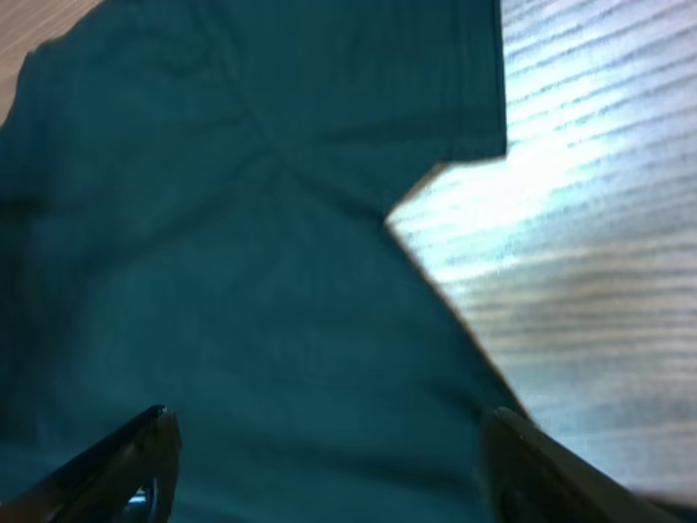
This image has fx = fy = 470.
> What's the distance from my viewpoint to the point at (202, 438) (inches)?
~12.1 inches
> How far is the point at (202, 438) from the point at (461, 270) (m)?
~0.203 meters
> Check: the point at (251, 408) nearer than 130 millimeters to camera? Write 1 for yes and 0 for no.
0
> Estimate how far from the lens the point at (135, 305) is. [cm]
~31.9 centimeters
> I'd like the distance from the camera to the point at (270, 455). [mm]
~288 millimeters
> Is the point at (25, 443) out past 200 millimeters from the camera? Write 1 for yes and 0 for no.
1
